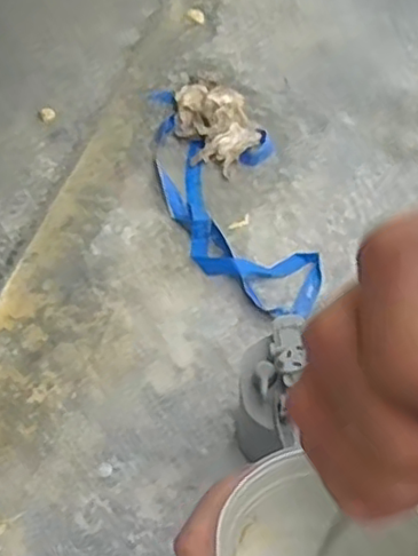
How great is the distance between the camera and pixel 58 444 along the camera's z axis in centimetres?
81.8

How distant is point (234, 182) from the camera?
1065 millimetres

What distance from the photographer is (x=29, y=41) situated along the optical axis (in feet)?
4.038

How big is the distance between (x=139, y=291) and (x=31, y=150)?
0.290m

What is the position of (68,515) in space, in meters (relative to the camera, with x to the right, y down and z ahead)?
(-0.160, 0.269, 0.766)

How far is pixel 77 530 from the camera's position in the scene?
0.757 meters

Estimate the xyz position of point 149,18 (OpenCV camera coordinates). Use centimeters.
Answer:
(-9.9, -42.5, 126.2)

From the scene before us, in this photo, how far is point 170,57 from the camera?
4.021 feet

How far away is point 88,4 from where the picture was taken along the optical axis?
1288 mm

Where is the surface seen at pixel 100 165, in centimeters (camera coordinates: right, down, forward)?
(-16.1, -16.2, 108.4)

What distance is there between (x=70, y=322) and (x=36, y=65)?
477 mm

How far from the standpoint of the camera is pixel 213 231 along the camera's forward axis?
98.6cm

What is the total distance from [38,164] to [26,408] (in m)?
0.387

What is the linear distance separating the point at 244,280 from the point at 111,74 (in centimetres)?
44.8

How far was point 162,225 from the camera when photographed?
3.330 feet

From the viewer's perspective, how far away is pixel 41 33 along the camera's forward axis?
48.99 inches

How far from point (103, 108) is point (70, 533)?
666 mm

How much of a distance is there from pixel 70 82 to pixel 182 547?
99.8 cm
